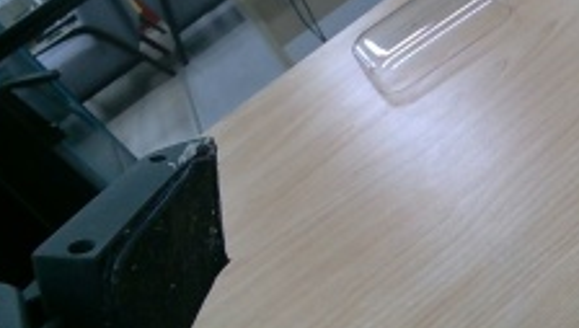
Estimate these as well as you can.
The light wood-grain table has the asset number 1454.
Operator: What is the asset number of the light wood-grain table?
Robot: It is 1454
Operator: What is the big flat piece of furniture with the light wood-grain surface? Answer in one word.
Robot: Table
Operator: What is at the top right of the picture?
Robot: A clear plastic case or container
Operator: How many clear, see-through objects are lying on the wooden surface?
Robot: Just one
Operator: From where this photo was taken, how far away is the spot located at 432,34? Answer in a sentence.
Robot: It's 46.6 centimeters away.
